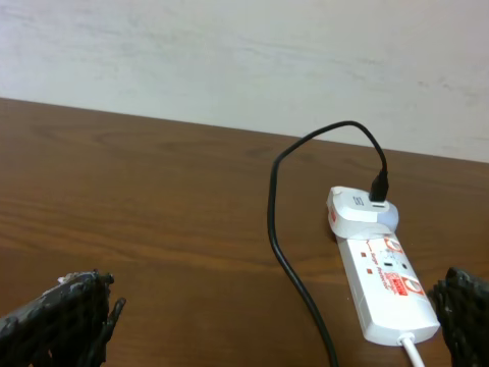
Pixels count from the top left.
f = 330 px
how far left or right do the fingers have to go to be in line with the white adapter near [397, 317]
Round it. right: 10 centimetres
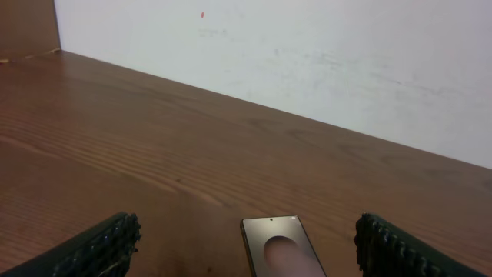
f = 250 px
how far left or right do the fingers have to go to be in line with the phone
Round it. right: 4 centimetres
